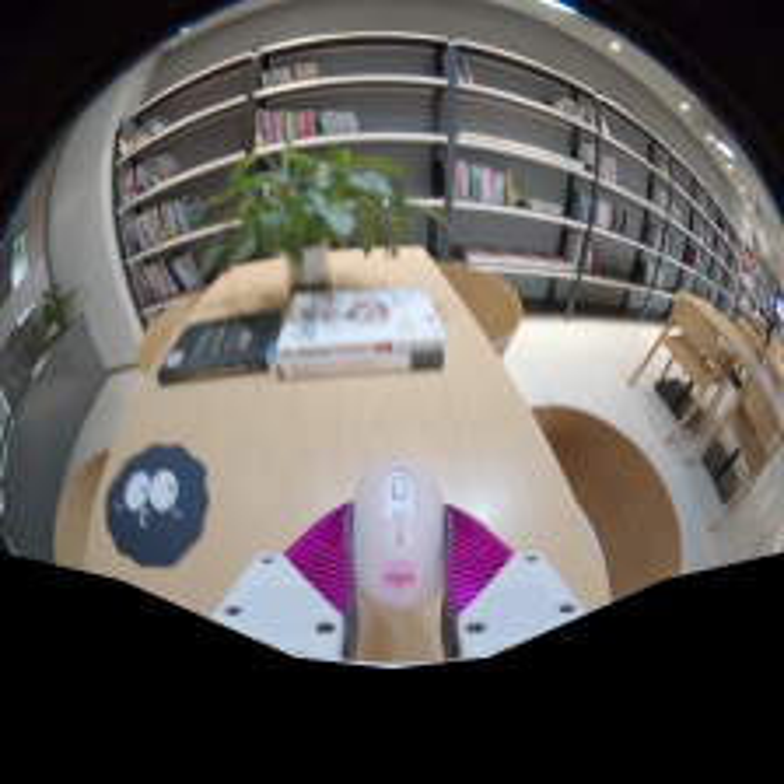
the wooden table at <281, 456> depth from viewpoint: 14.5 inches
